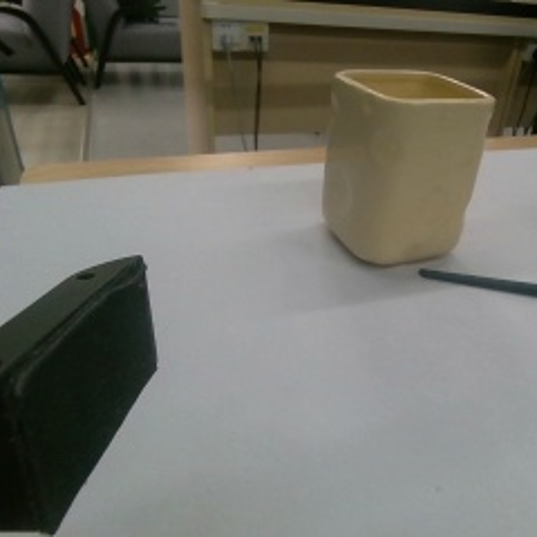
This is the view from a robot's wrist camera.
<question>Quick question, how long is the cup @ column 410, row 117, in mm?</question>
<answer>137 mm.</answer>
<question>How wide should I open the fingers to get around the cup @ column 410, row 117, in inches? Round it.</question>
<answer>I'd put it at 4 in.</answer>
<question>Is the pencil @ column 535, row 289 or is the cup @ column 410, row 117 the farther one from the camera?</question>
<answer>The pencil, by depth.</answer>
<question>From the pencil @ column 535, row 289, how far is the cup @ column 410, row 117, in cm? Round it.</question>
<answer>Roughly 14 cm in a straight line.</answer>
